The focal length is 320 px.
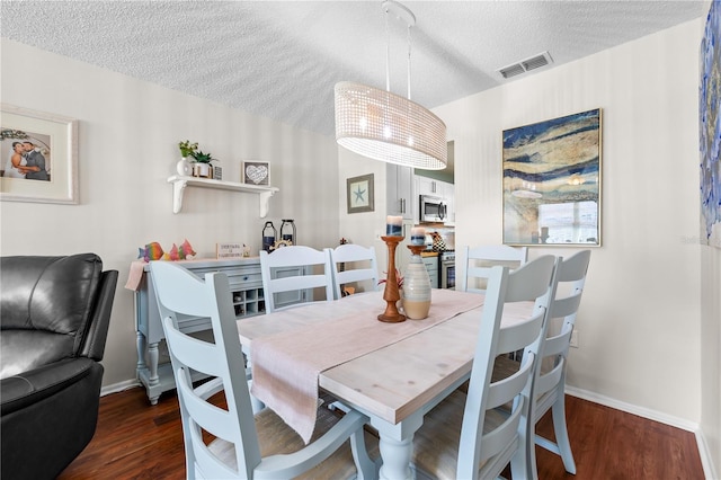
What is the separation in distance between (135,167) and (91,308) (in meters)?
1.32

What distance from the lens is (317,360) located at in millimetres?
903

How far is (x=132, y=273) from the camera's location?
2.14 m

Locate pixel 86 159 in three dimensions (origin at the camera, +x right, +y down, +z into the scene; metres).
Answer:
(-1.88, -0.55, 2.17)

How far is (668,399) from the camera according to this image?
1.87 m

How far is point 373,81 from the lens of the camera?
8.02 feet

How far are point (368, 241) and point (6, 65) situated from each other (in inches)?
115

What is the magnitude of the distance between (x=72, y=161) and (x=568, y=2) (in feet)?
10.1

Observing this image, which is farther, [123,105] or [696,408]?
[123,105]

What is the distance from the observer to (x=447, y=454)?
0.92 metres

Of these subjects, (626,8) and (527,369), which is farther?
(626,8)

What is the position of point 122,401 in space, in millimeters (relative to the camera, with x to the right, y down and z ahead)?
(-1592, 1080, 2117)

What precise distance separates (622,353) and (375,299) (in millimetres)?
1663

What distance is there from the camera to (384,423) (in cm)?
76

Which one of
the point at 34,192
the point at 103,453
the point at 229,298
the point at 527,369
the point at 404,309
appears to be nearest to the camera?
the point at 229,298

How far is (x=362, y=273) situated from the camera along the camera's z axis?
2.10m

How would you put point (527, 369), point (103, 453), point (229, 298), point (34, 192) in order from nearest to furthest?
point (229, 298) < point (527, 369) < point (103, 453) < point (34, 192)

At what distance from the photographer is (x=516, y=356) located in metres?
1.89

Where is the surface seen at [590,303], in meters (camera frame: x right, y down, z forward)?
(1.56, 0.43, 2.14)

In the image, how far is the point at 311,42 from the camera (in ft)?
6.37

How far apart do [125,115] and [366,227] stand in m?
2.28

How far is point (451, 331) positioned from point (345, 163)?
2.85m

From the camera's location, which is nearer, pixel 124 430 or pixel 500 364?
pixel 500 364
